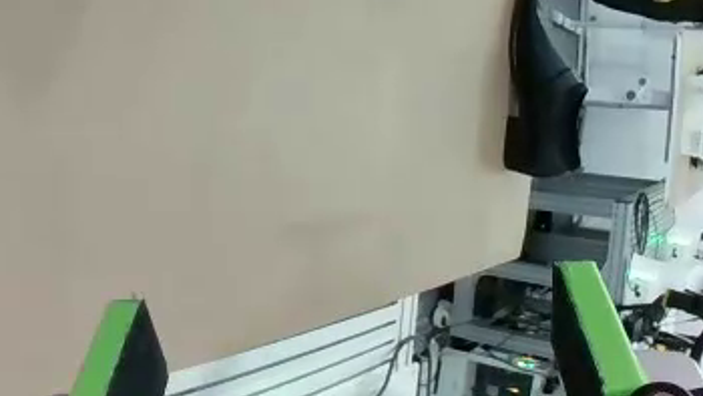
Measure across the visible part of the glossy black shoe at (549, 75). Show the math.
Physical span: about 8.9 cm
Endpoints: (510, 74), (576, 77)
Span in the image = sqrt((576 - 510)^2 + (77 - 74)^2) = 66 px
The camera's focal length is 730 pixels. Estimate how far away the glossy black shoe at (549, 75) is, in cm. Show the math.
Depth = focal length * physical span / span in the image = 730 * 8.9 / 66 = 98.4 cm
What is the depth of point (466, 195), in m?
0.876
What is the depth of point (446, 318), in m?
2.803
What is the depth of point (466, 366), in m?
2.761
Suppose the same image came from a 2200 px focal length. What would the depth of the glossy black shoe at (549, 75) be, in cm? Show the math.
Depth = focal length * physical span / span in the image = 2200 * 8.9 / 66 = 296.7 cm
